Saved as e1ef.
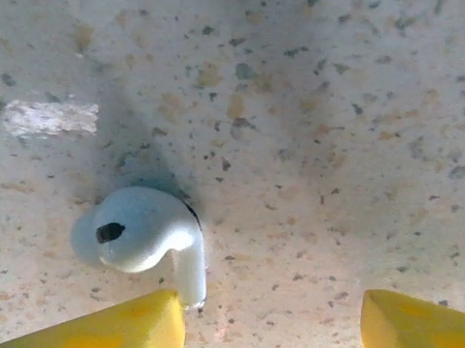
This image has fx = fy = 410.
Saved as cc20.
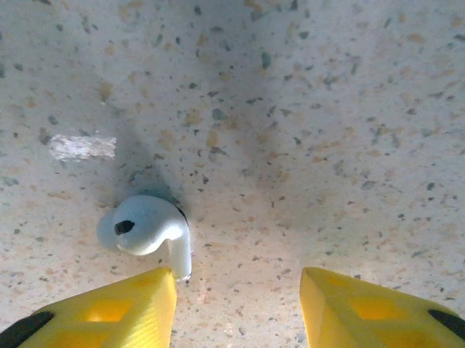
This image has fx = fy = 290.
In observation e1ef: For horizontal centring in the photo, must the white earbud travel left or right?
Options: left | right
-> right
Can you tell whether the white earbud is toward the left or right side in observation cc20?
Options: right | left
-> left
